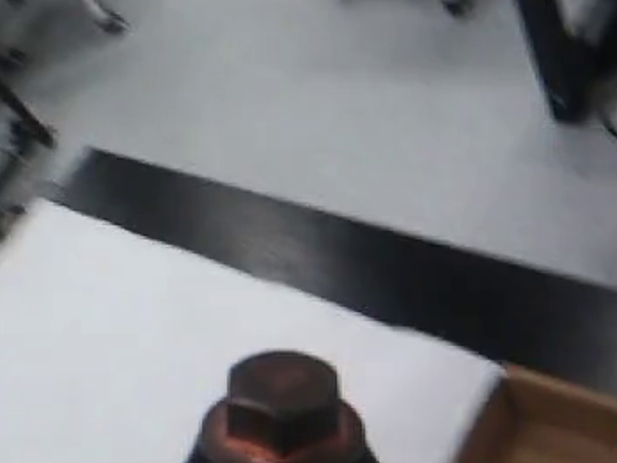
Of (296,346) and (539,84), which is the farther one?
(539,84)

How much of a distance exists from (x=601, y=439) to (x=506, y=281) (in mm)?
129

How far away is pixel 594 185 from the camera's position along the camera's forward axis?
1.527m

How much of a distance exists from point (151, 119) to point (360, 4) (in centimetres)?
59.3

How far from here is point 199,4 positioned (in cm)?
243.2

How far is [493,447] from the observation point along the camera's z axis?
0.493 m

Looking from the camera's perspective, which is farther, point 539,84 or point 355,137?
point 355,137

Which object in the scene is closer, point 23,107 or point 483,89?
point 483,89

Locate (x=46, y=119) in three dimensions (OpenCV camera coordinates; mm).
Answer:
(-729, -311, 2410)

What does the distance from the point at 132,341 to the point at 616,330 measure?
0.362 m

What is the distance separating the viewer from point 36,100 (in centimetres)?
250.4

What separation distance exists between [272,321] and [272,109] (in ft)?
4.696

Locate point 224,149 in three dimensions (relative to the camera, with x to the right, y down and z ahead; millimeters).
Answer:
(-195, -188, 2003)

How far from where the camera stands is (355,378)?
1.886 ft

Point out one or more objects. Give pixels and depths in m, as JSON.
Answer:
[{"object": "rusty bolt", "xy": [284, 407], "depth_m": 0.095}]

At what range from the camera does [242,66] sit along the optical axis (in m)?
2.171

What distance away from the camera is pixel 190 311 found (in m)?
0.677

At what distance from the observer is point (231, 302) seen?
66.4 cm
